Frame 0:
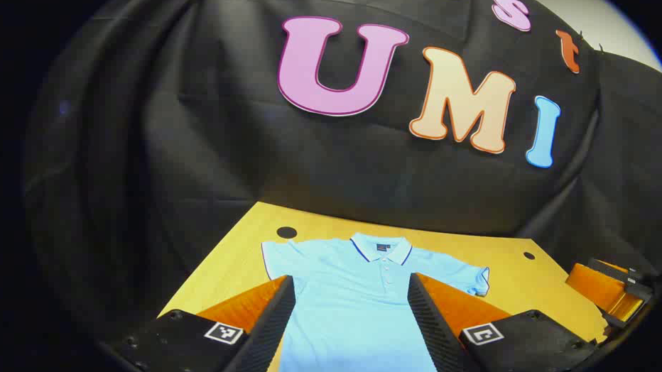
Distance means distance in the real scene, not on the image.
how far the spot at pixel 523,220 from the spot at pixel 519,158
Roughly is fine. Going straight from the spot at pixel 523,220 to the spot at pixel 519,158 covers 28 cm.
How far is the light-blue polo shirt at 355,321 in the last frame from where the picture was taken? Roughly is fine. The light-blue polo shirt at 355,321 in the last frame has a depth from the camera of 30 cm.
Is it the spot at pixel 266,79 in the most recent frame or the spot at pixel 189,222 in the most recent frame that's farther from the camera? Of the two, the spot at pixel 266,79 in the most recent frame and the spot at pixel 189,222 in the most recent frame, the farther is the spot at pixel 189,222 in the most recent frame.
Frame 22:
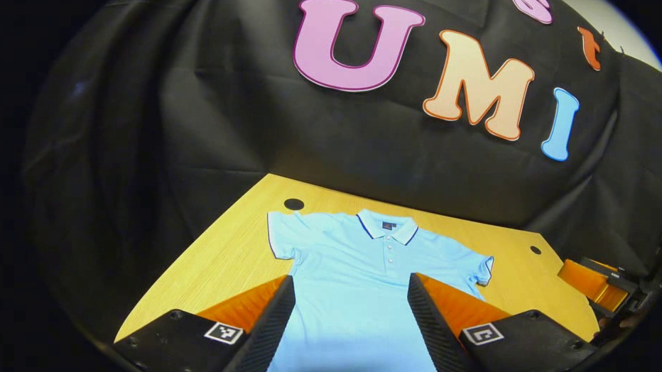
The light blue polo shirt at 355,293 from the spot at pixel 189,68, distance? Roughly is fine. The straight-line distance between the light blue polo shirt at 355,293 and the spot at pixel 189,68 is 77 cm.
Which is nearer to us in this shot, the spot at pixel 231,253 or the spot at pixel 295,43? Of the spot at pixel 295,43 and the spot at pixel 231,253, the one nearer the lens is the spot at pixel 231,253.
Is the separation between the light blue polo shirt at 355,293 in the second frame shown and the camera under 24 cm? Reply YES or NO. NO
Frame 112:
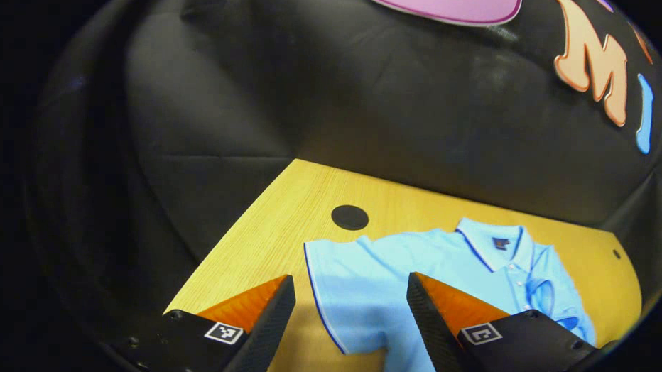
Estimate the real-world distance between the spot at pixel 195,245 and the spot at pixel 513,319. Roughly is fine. The segment joining the spot at pixel 195,245 and the spot at pixel 513,319 has a length of 64 cm.
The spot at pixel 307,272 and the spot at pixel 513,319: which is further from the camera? Given the spot at pixel 307,272 and the spot at pixel 513,319, the farther one from the lens is the spot at pixel 307,272.
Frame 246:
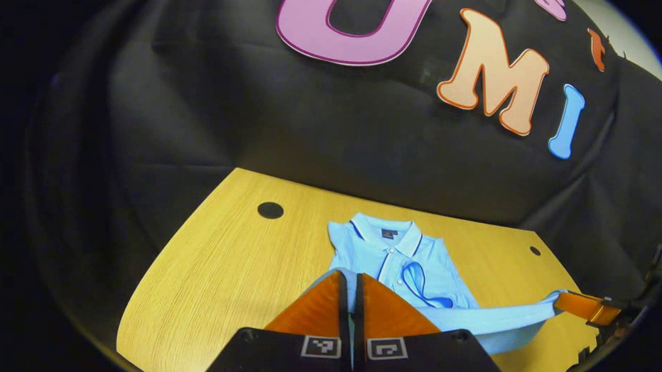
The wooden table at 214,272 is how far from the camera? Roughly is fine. The depth of the wooden table at 214,272 is 31 cm.
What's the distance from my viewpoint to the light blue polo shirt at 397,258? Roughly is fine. The light blue polo shirt at 397,258 appears at a camera distance of 40 cm.
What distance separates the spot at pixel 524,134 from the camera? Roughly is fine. The camera sees the spot at pixel 524,134 at a depth of 42 cm.
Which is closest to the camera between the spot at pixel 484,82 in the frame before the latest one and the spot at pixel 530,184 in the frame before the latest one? Measured from the camera, the closer of the spot at pixel 484,82 in the frame before the latest one and the spot at pixel 530,184 in the frame before the latest one is the spot at pixel 484,82 in the frame before the latest one.
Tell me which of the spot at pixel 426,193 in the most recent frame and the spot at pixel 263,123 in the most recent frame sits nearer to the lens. When the spot at pixel 426,193 in the most recent frame and the spot at pixel 263,123 in the most recent frame are compared by distance to the camera, the closer is the spot at pixel 263,123 in the most recent frame.
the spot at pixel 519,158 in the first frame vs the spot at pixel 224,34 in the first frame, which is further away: Of the spot at pixel 519,158 in the first frame and the spot at pixel 224,34 in the first frame, the one sitting further away is the spot at pixel 519,158 in the first frame.
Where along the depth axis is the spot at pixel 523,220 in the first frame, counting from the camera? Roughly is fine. The camera sees the spot at pixel 523,220 in the first frame at a depth of 60 cm.
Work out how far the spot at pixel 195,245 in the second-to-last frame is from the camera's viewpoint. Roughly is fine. The camera's distance to the spot at pixel 195,245 in the second-to-last frame comes out to 51 cm.
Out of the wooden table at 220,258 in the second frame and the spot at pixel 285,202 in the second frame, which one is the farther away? Given the wooden table at 220,258 in the second frame and the spot at pixel 285,202 in the second frame, the farther one from the lens is the spot at pixel 285,202 in the second frame.
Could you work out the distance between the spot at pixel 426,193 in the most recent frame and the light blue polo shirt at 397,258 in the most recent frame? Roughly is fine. Between the spot at pixel 426,193 in the most recent frame and the light blue polo shirt at 397,258 in the most recent frame, the distance is 23 cm.
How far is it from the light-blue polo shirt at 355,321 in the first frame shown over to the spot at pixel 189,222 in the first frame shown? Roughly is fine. The real-world distance between the light-blue polo shirt at 355,321 in the first frame shown and the spot at pixel 189,222 in the first frame shown is approximately 59 cm.
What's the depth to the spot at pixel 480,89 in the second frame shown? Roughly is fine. Along the camera's viewing axis, the spot at pixel 480,89 in the second frame shown is 44 cm out.
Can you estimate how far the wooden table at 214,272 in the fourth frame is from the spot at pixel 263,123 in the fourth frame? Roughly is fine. The segment joining the spot at pixel 263,123 in the fourth frame and the wooden table at 214,272 in the fourth frame has a length of 34 cm.
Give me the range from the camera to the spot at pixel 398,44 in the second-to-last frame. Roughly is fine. Measured from the camera, the spot at pixel 398,44 in the second-to-last frame is 24 cm away.
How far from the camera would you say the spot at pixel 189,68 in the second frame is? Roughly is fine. The range from the camera to the spot at pixel 189,68 in the second frame is 49 cm.
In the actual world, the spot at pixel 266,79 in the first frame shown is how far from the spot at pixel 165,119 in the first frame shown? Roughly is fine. The 3D distance between the spot at pixel 266,79 in the first frame shown and the spot at pixel 165,119 in the first frame shown comes to 33 cm.
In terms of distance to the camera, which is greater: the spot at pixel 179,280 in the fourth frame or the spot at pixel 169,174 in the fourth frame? In terms of distance to the camera, between the spot at pixel 179,280 in the fourth frame and the spot at pixel 169,174 in the fourth frame the larger belongs to the spot at pixel 169,174 in the fourth frame.
